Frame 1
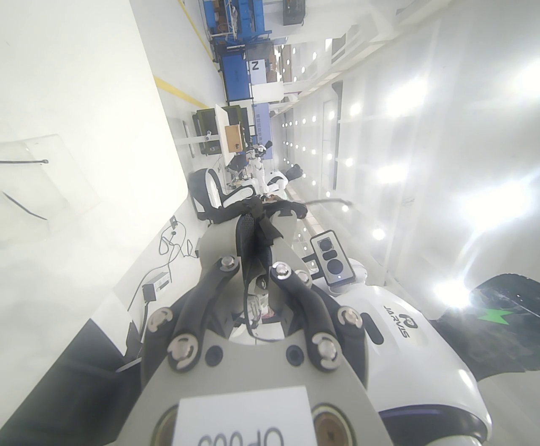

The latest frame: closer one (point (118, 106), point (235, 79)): Point (118, 106)
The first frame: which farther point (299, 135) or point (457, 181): Point (299, 135)
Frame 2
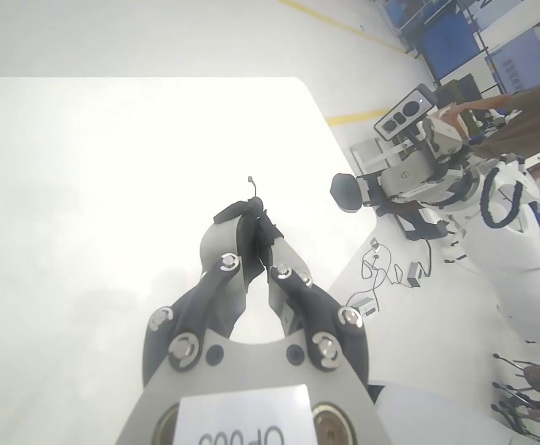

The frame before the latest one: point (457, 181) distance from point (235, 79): 6.08m
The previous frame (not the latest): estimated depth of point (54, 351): 0.23m
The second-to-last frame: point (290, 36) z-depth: 4.81m
